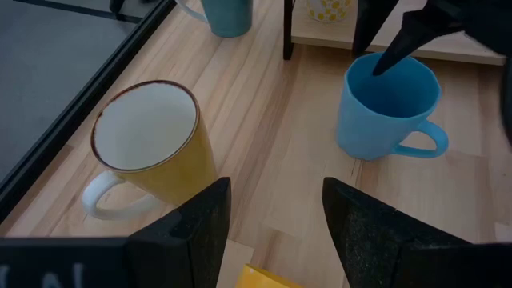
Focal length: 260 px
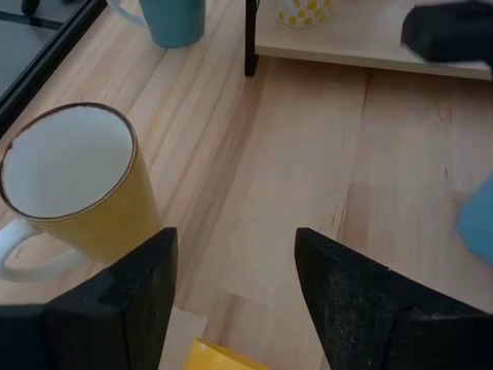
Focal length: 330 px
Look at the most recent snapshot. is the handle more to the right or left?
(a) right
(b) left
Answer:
b
